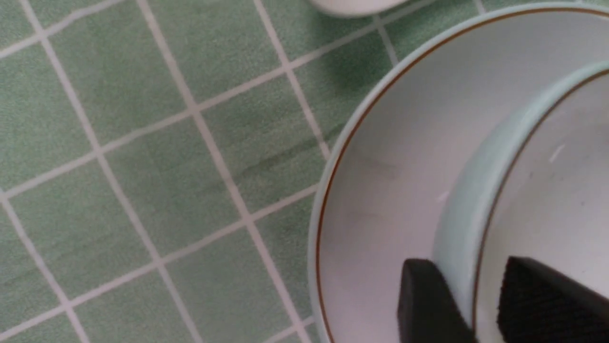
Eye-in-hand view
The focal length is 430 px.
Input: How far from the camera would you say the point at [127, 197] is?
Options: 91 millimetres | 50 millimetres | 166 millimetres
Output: 166 millimetres
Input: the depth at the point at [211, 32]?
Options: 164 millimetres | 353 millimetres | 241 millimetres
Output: 164 millimetres
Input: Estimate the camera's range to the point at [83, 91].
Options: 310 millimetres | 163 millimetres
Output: 163 millimetres
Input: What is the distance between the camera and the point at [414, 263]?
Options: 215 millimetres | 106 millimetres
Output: 106 millimetres
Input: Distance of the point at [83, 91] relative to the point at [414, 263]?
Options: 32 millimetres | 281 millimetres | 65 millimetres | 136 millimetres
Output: 136 millimetres
